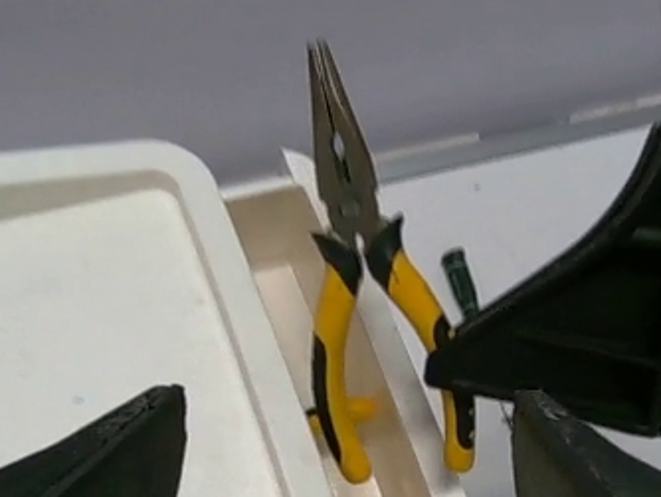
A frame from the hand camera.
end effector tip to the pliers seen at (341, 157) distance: 15 centimeters
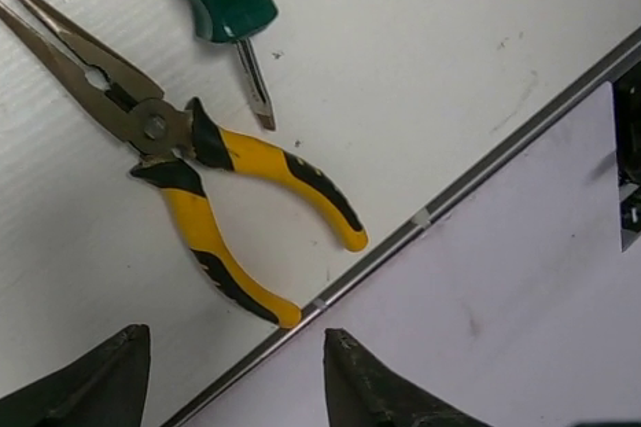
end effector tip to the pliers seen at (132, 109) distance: 8 centimeters
